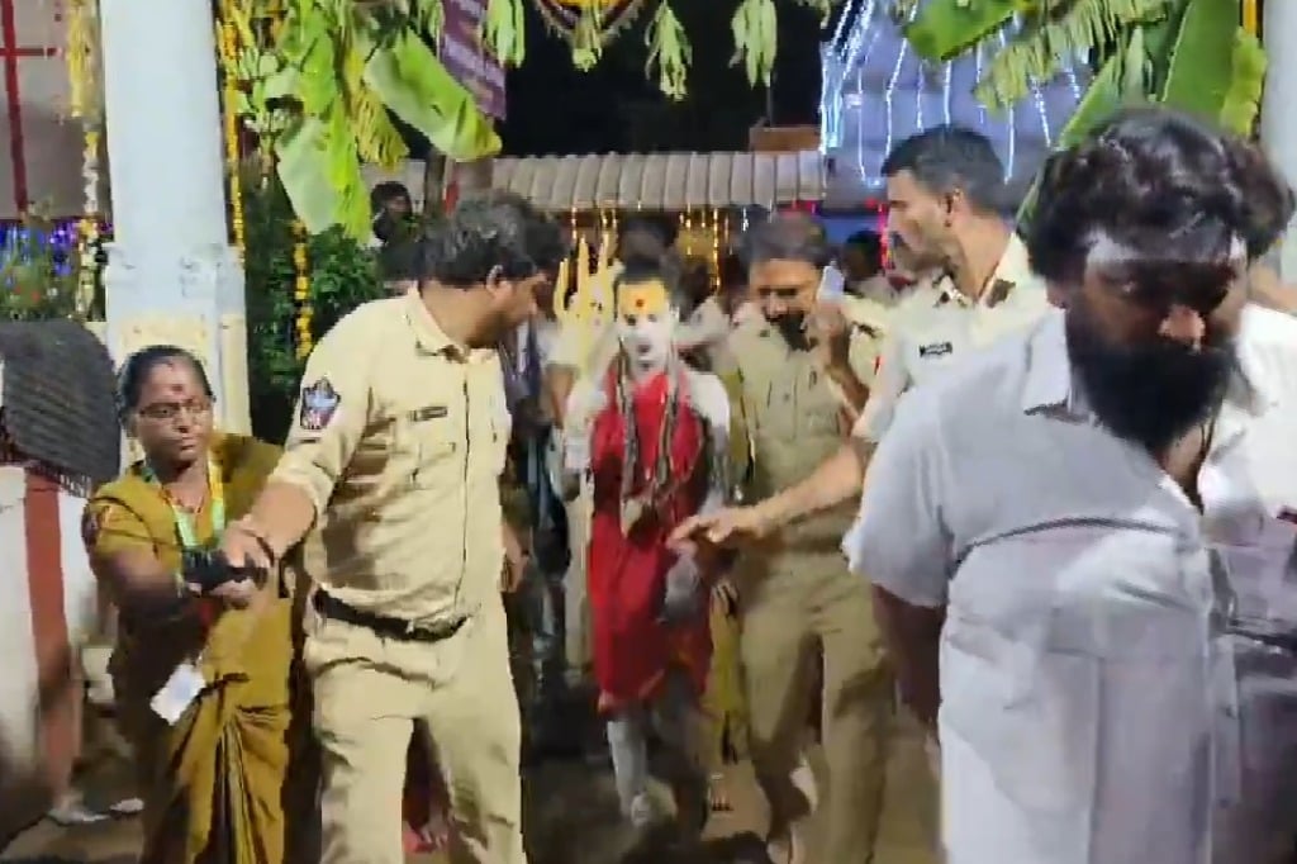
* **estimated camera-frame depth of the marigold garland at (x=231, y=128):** 496.7 cm
